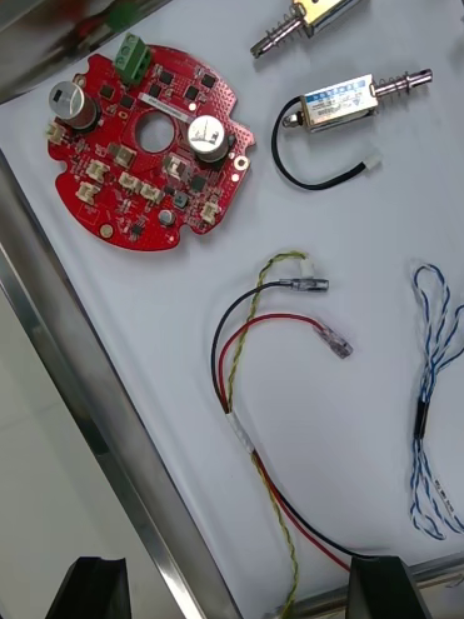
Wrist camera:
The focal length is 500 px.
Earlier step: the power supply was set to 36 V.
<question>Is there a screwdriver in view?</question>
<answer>No, there is no screwdriver in view.</answer>
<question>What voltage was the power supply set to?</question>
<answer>36 V</answer>
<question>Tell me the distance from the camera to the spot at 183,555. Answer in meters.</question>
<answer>0.248 metres.</answer>
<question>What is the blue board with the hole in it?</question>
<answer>The board is red, not blue.</answer>
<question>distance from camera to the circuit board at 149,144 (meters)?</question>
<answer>0.230 metres.</answer>
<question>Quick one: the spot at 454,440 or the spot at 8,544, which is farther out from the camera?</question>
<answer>The spot at 8,544.</answer>
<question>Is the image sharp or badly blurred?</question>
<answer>Fairly sharp, slightly soft</answer>
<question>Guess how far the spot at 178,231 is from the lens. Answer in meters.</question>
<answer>0.226 metres.</answer>
